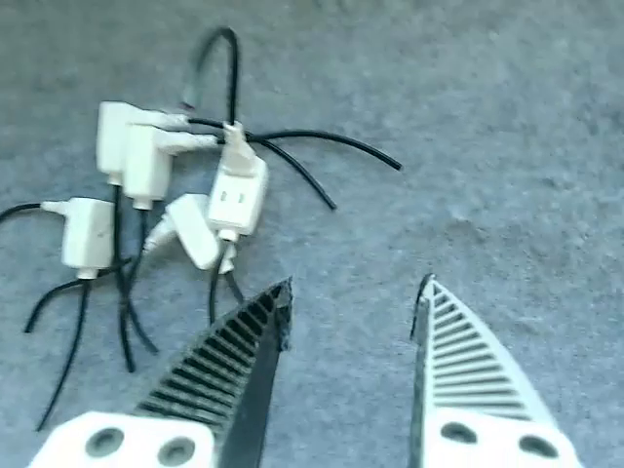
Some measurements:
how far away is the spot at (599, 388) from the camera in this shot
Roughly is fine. about 10 inches
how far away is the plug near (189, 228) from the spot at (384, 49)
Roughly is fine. about 7 inches
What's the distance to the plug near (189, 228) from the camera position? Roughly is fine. about 11 inches
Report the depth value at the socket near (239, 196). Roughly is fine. about 11 inches
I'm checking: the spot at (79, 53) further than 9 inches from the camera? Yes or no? yes
